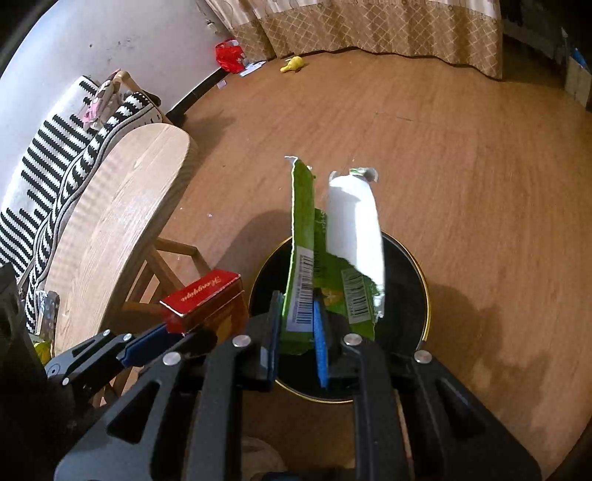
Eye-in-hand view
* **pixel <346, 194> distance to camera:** 6 inches.
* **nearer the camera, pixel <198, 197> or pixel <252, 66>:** Pixel <198, 197>.
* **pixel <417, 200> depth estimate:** 22 inches.
